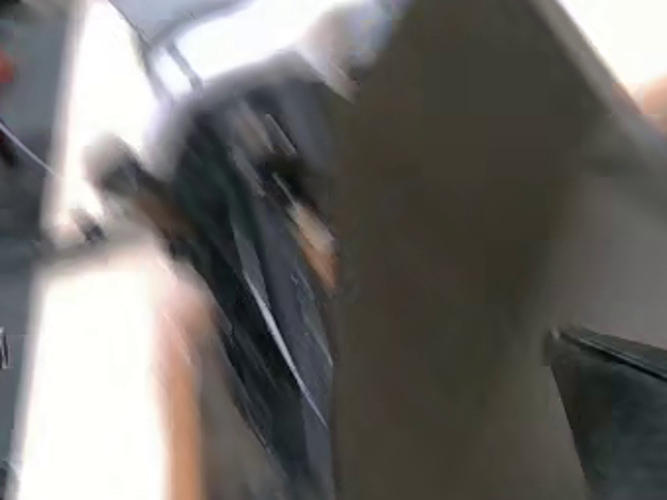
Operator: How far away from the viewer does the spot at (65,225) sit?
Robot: 34.9cm from the camera.
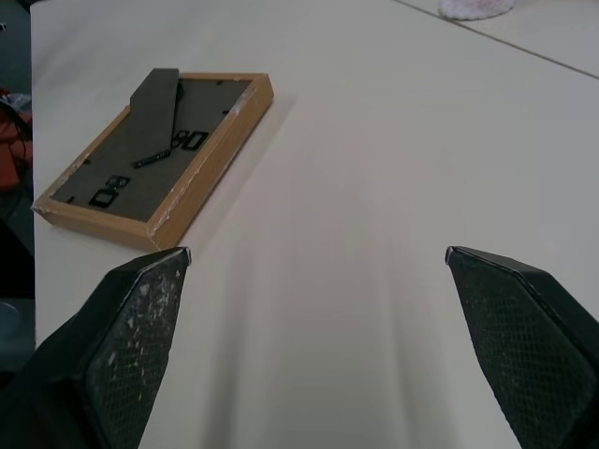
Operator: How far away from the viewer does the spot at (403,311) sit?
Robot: 16.3cm from the camera.
